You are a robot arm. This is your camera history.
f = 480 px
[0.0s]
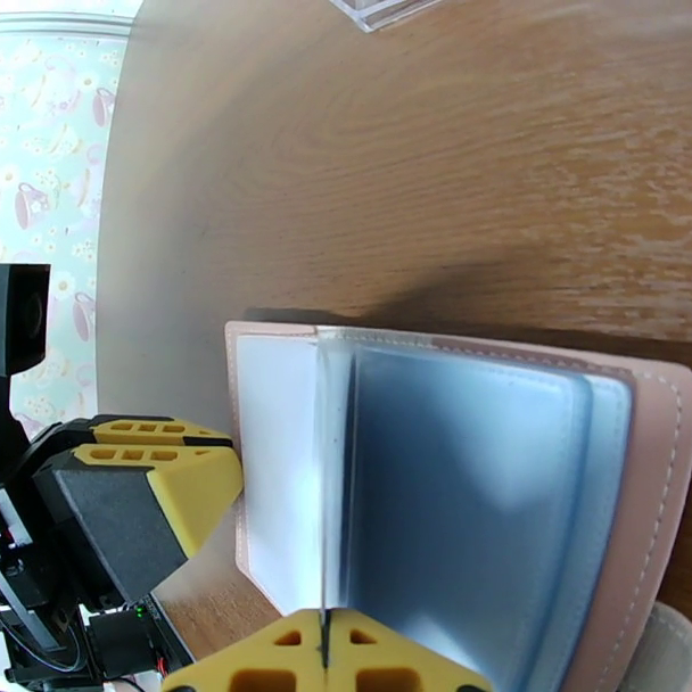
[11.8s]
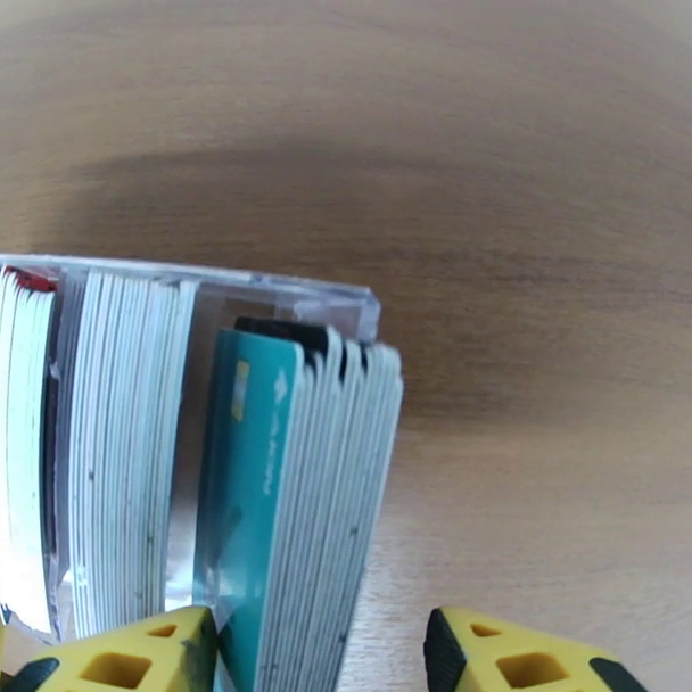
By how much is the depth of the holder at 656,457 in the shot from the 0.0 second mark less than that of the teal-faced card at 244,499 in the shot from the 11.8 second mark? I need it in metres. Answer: 0.021 m
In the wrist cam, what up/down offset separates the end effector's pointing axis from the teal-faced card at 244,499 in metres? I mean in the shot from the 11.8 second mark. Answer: 0.027 m up
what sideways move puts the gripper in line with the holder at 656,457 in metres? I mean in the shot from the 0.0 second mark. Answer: 0.047 m to the right
